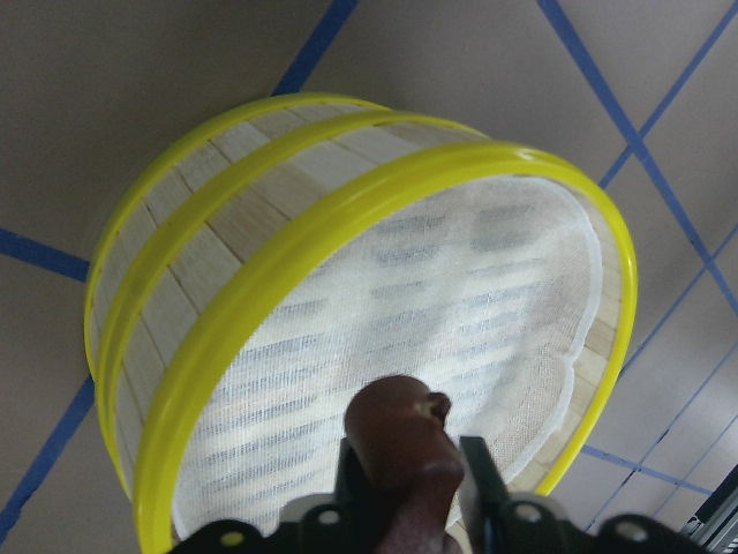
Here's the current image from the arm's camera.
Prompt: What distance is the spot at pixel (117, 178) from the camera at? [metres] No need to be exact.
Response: 0.22

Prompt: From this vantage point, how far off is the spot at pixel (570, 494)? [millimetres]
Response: 651

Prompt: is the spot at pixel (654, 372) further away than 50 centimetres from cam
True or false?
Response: True

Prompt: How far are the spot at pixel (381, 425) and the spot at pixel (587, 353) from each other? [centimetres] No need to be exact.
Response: 17

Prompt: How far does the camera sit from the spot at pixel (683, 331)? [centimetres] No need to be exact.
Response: 59

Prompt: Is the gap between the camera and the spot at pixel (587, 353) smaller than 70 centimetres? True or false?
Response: True

